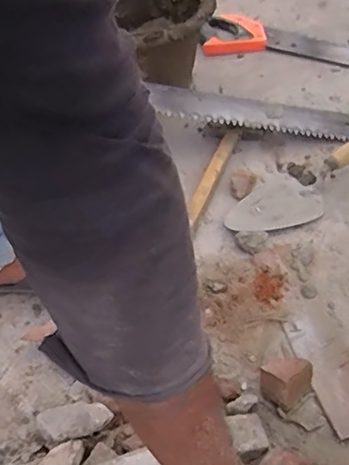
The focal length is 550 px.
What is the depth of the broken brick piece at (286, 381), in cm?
59.0
